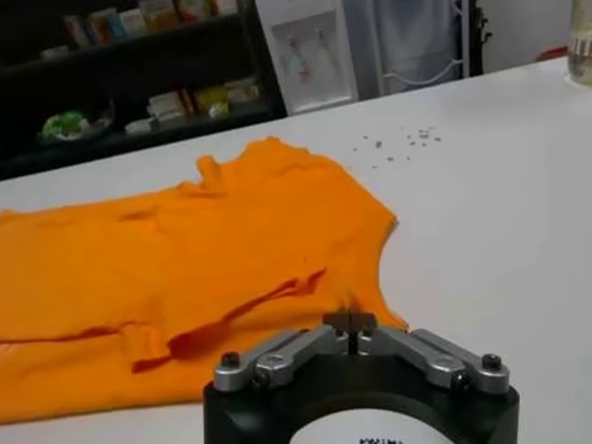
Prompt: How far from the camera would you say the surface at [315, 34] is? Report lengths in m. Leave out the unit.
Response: 1.45

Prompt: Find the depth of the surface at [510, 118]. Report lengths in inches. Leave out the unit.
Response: 17

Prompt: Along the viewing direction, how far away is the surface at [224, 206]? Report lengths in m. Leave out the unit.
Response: 0.45

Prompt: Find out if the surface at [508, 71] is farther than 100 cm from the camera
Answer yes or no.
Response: no

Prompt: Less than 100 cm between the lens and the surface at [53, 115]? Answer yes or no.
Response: no

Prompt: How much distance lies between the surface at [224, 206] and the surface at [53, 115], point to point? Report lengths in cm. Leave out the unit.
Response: 208

